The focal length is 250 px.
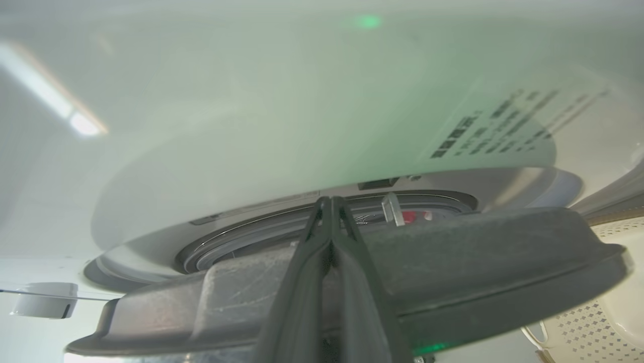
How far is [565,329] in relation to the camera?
1.210 ft

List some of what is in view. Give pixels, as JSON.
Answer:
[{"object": "door", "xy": [478, 262]}]
